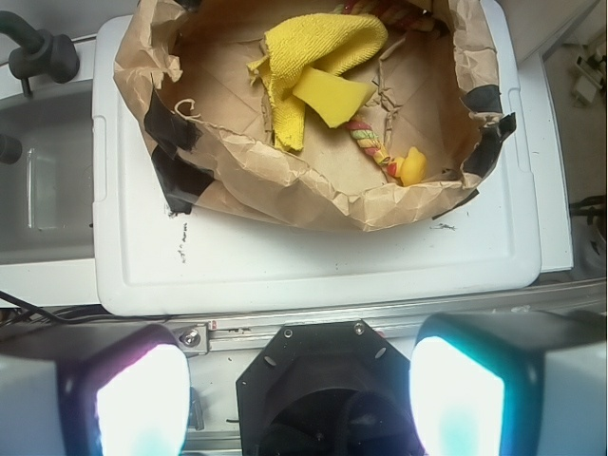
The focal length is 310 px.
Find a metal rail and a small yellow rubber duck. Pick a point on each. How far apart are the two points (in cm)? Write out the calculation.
Metal rail: pixel (380, 318), depth ~ 28.5 cm
Small yellow rubber duck: pixel (413, 166), depth ~ 26.3 cm
Gap in the image plane ~ 13.6 cm
Depth gap = 28.5 - 26.3 = 2.2 cm
Straight-line distance = sqrt(gap in the image plane**2 + depth gap**2) = sqrt(13.6**2 + 2.2**2) = 13.8 cm
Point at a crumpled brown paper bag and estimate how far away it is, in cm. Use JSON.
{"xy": [286, 185], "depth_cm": 17.4}
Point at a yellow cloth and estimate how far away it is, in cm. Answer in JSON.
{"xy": [318, 48], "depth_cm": 23.9}
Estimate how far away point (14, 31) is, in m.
0.242
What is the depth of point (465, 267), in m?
0.284
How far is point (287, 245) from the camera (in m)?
0.288
